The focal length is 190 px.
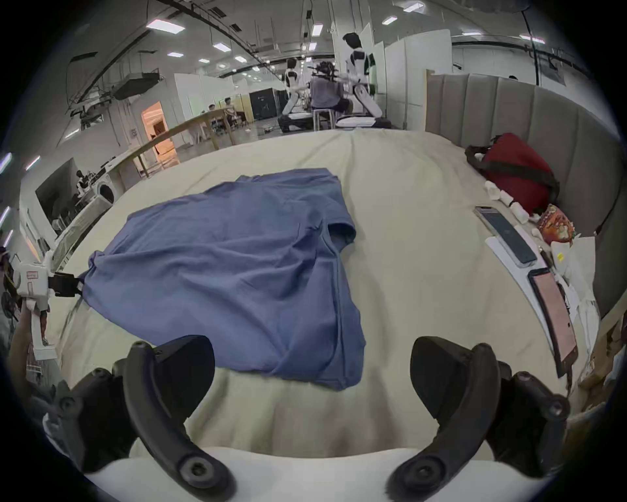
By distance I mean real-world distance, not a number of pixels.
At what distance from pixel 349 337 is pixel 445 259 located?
15.0 centimetres

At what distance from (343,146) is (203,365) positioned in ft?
2.020

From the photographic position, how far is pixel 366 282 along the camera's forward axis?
0.585ft

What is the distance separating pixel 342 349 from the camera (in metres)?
0.127

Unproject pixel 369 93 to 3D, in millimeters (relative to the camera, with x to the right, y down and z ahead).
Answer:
(677, -1904, 1651)

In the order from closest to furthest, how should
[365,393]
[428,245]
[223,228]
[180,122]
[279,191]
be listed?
1. [365,393]
2. [428,245]
3. [223,228]
4. [279,191]
5. [180,122]

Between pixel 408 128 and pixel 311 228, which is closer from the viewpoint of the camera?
pixel 311 228

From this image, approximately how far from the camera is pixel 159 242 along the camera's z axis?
0.262m

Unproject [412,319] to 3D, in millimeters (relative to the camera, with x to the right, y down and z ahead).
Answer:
(89, 61, 145)

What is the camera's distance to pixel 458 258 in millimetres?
183

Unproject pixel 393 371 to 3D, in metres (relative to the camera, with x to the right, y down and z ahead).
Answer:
(0.062, 0.094, 0.117)

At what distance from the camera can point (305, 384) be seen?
0.386ft

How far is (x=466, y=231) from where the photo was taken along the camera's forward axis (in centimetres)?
21.2

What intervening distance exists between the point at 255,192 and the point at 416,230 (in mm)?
276

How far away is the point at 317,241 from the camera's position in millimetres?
208

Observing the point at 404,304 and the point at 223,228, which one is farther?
the point at 223,228

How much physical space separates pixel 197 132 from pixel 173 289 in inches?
286.77

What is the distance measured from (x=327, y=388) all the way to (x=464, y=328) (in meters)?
0.135

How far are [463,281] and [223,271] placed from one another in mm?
277

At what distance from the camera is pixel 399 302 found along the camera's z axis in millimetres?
158

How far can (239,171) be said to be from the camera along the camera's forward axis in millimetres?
467

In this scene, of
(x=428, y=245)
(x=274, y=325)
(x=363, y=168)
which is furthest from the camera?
(x=363, y=168)

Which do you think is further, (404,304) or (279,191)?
(279,191)
